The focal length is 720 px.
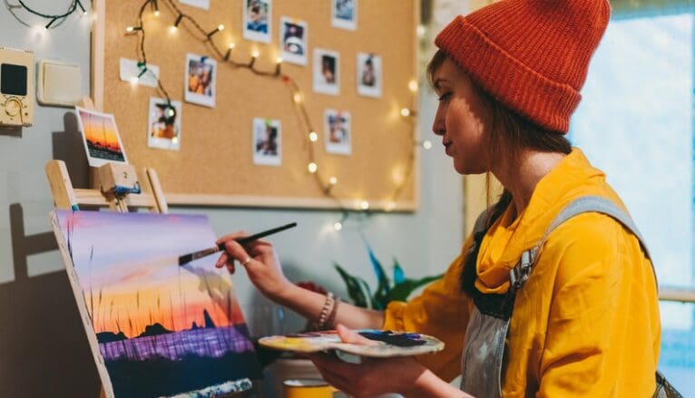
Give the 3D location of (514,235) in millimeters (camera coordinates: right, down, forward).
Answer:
(290, 63, 1254)

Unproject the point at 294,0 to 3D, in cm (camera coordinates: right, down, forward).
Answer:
(-14, -54, 197)

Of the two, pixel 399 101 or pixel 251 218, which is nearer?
pixel 251 218

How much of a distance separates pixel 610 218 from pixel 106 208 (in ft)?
3.35

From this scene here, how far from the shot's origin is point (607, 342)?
108 cm

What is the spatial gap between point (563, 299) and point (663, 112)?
3.74 feet

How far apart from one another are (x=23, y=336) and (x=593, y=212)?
108 cm

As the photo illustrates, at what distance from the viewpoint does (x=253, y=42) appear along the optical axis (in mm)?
1869

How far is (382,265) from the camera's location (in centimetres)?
225

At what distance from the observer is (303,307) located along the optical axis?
1583 millimetres

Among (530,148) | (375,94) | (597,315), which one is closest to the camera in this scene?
(597,315)

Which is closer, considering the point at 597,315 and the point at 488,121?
the point at 597,315

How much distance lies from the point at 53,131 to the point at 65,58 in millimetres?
156

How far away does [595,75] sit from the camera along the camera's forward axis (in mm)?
2145

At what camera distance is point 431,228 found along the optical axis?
7.91ft

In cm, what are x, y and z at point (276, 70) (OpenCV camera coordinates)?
(-19, -34, 192)

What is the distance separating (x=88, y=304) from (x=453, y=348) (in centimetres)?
75

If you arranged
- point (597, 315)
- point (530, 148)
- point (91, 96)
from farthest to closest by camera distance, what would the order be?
point (91, 96) → point (530, 148) → point (597, 315)

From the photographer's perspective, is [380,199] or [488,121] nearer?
[488,121]

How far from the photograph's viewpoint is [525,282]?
1181 millimetres

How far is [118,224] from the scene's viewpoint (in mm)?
1328

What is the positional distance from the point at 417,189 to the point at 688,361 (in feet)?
3.00

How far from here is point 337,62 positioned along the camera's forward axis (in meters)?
2.09
